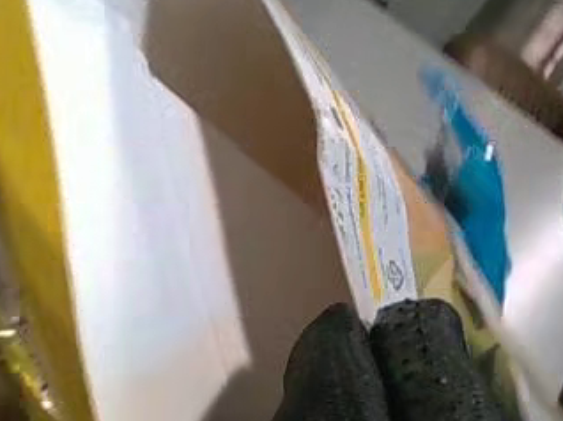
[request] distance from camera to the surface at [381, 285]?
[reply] Roughly 10.9 cm.
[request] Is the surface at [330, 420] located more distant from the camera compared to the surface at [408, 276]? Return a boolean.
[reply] False
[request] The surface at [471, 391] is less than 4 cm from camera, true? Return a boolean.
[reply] False
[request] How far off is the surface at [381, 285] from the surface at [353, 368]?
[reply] Roughly 3.7 cm.
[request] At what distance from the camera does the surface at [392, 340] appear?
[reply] Roughly 8.1 cm.
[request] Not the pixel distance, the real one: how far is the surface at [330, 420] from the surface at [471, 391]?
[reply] Roughly 1.5 cm.
